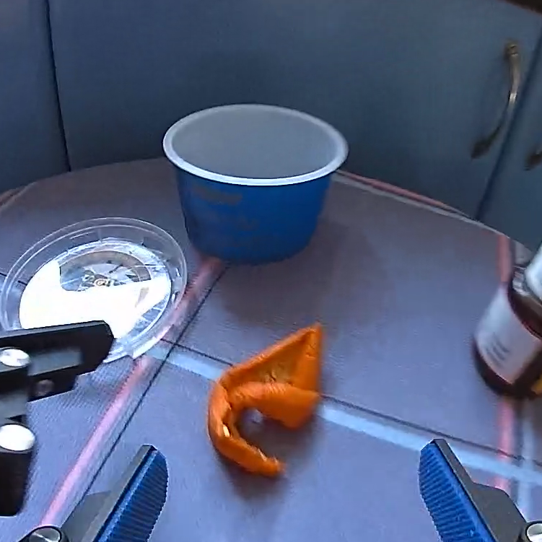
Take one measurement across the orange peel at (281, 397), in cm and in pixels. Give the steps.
Physical span ≈ 3.4 cm
Opposite edges: (231, 369), (313, 415)
Span in pixels = √((313 − 231)² + (415 − 369)²) = 94 px
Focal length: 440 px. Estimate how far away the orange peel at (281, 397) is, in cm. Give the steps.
Depth = focal length × physical span ÷ span in pixels = 440 × 3.4 ÷ 94 = 15.9 cm
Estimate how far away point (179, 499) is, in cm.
13.8
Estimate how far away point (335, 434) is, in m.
0.16
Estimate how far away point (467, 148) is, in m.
0.34
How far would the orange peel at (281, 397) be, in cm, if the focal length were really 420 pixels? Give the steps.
Depth = focal length × physical span ÷ span in pixels = 420 × 3.4 ÷ 94 = 15.2 cm
